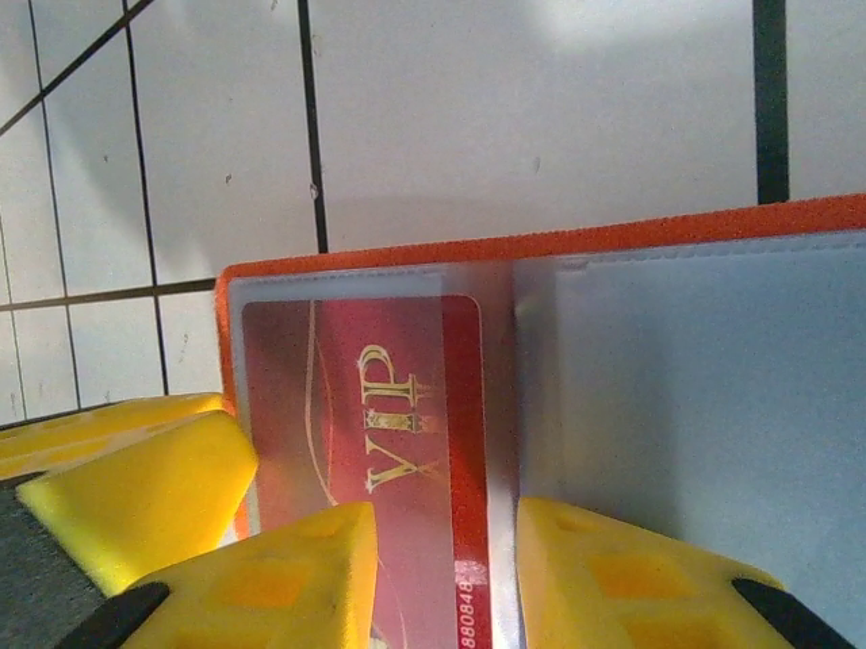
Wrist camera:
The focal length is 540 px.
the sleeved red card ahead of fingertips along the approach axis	1.8 cm
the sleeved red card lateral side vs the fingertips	left
